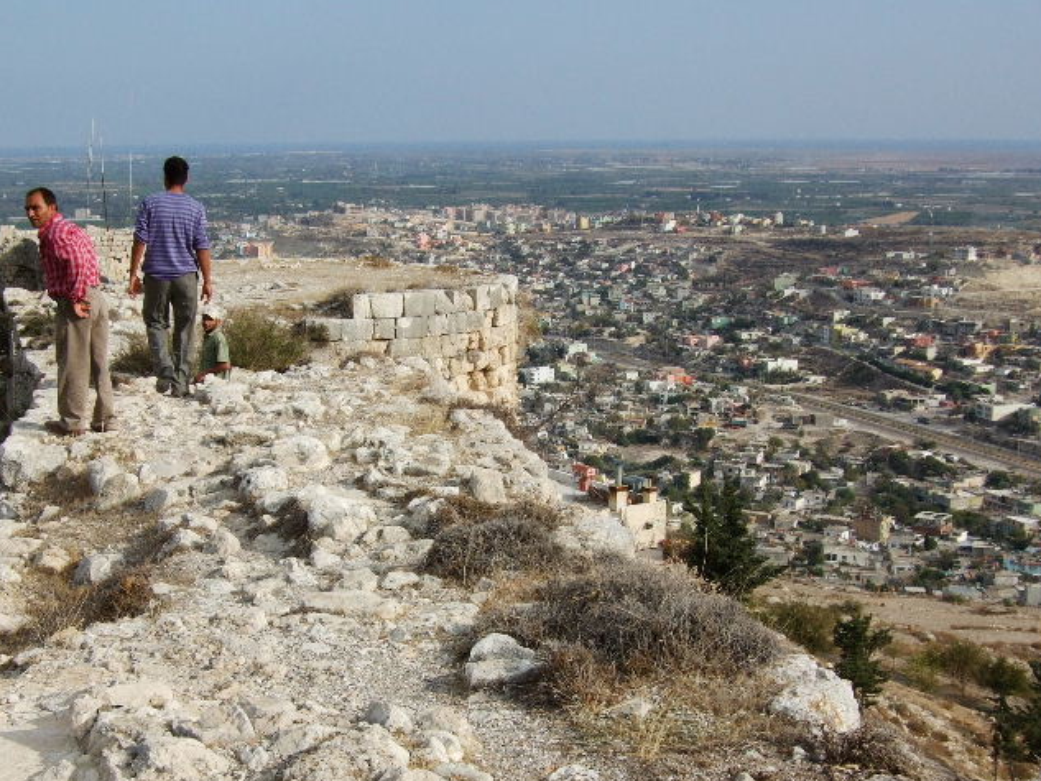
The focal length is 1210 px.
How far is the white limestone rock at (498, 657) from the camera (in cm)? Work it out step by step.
Edges: (466, 662), (543, 662)
Real span ~ 26.6 cm
Span in the image = 543 - 466 = 77 px
Depth = focal length * real span / span in the image = 1210 * 26.6 / 77 = 418.0 cm
